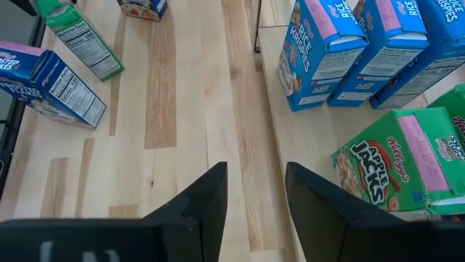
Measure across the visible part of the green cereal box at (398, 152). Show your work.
Real span ≈ 7.5 cm
Endpoints: (398, 110), (398, 211)
Apparent span = 211 − 110 = 101 px
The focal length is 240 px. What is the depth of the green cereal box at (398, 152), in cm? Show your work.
Depth = focal length × real span ÷ apparent span = 240 × 7.5 ÷ 101 = 17.8 cm
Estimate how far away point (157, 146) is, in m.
0.334
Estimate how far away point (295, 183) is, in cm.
9.1
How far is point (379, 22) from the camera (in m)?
0.207
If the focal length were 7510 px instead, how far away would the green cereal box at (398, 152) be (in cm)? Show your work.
Depth = focal length × real span ÷ apparent span = 7510 × 7.5 ÷ 101 = 557.7 cm
